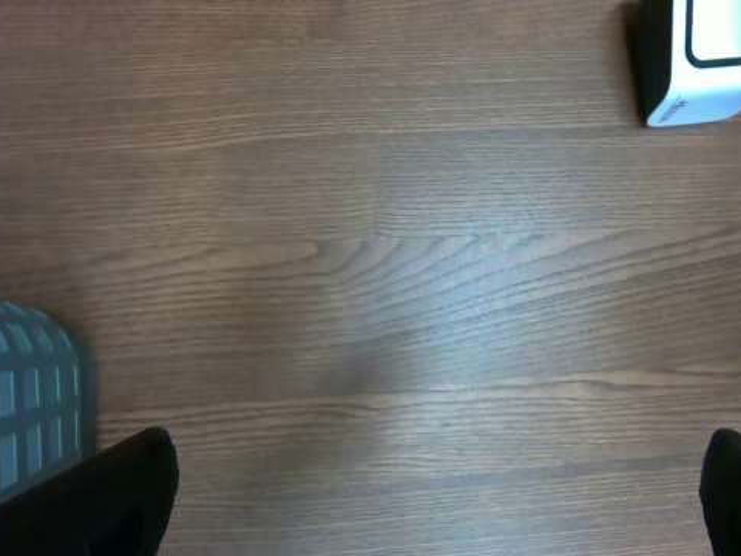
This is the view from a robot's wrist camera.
The axial distance from the jaws to the grey basket at (16, 403) is 15.0 cm.
With respect to the gripper tips, the lateral displacement of the grey basket at (16, 403) is 23.5 cm to the left.
